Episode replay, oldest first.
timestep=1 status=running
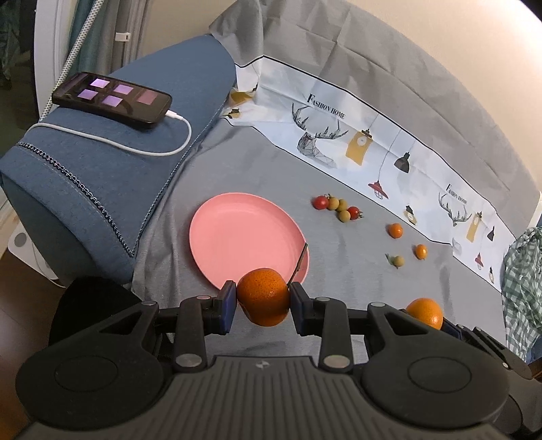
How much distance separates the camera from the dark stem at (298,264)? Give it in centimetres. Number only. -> 41.0
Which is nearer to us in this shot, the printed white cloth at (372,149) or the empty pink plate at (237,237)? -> empty pink plate
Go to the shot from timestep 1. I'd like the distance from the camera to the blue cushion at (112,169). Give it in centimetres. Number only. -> 22.3
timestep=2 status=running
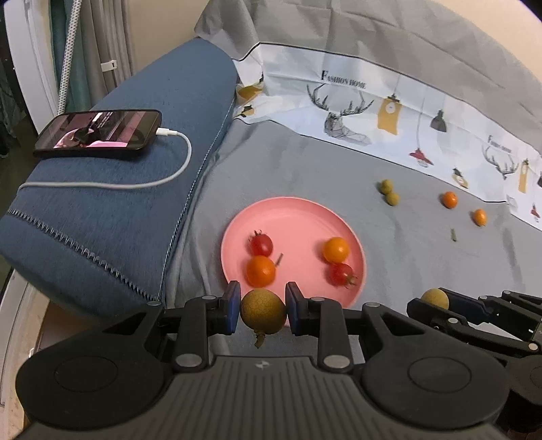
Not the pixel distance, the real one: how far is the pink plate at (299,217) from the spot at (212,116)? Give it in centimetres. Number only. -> 22.7
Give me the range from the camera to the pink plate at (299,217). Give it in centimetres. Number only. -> 38.3
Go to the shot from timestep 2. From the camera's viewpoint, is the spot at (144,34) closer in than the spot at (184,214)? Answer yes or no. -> No.
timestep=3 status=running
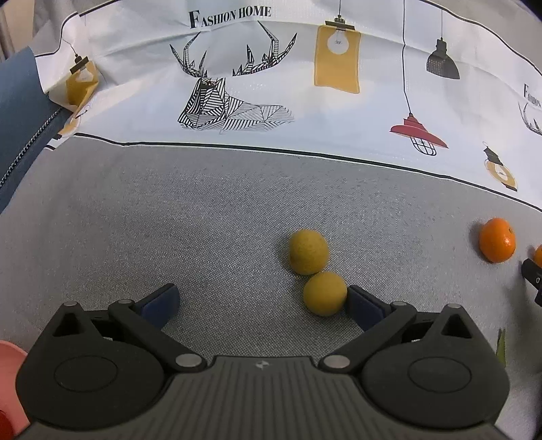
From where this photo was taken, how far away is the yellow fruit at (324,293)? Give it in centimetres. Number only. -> 13.6
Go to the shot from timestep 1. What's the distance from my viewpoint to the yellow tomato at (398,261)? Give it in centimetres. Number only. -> 52.7
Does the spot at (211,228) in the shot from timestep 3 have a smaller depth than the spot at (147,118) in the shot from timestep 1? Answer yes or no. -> Yes.
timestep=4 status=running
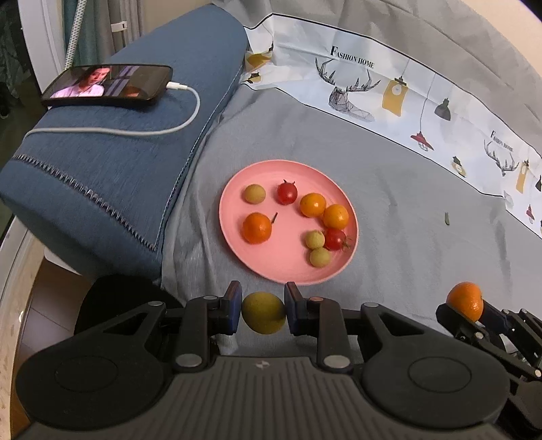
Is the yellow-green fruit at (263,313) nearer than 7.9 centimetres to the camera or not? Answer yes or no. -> No.
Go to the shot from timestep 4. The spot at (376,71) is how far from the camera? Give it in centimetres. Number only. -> 53.0
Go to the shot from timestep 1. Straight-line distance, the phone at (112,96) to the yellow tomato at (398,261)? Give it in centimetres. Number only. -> 62.7
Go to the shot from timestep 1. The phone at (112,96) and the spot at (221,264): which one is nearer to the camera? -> phone at (112,96)
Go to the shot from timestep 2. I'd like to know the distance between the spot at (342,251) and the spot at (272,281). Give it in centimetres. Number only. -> 10.6
